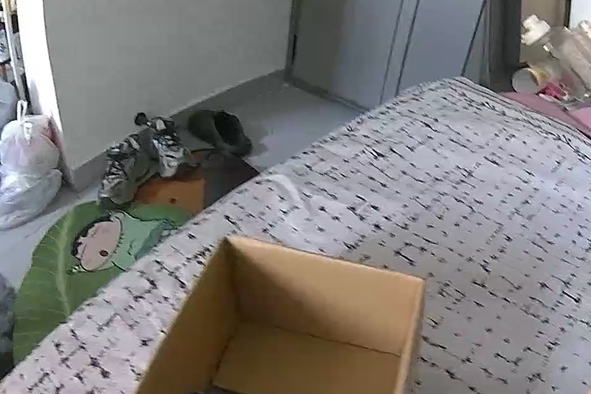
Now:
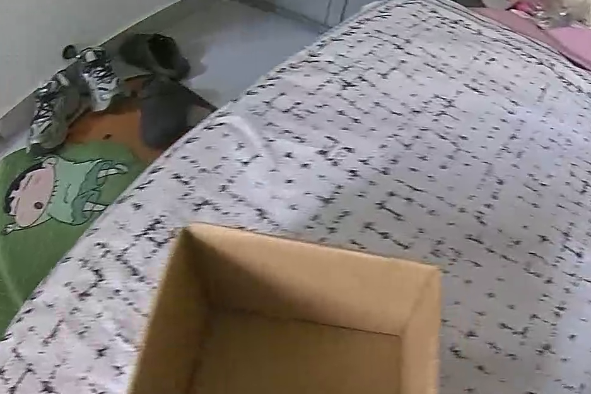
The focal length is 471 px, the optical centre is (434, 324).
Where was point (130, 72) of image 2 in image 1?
[196, 145]
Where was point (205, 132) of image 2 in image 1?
[254, 186]
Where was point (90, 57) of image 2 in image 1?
[160, 125]
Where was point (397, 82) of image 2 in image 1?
[423, 154]
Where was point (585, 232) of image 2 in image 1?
[585, 281]
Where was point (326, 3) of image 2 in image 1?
[378, 94]
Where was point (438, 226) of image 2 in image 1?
[447, 271]
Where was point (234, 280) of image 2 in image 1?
[261, 291]
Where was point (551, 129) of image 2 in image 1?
[563, 196]
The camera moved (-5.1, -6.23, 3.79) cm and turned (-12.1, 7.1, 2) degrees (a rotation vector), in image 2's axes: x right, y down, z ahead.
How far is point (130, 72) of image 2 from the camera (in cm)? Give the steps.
Same point in image 1: (196, 145)
Lens distortion: too large to triangulate
Estimated depth ≈ 93.6 cm
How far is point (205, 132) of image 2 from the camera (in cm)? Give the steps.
Same point in image 1: (254, 186)
Lens distortion: too large to triangulate
Estimated depth ≈ 36.5 cm
